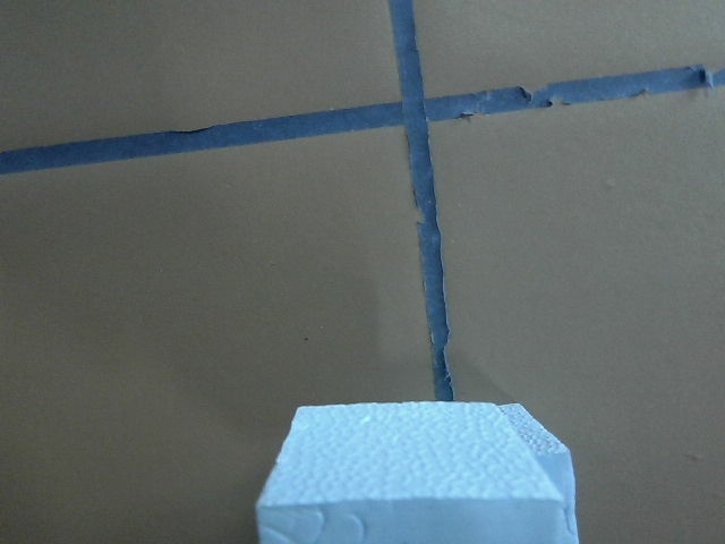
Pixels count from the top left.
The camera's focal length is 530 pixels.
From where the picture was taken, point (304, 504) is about 4.4 inches away.
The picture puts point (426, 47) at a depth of 8.9 inches.
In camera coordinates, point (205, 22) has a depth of 8.9 inches.
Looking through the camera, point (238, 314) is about 9.1 inches away.
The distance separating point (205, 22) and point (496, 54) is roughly 5.0 inches.
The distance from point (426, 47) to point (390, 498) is 7.3 inches.
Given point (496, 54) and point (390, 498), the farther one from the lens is point (496, 54).
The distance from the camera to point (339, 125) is 9.0 inches.
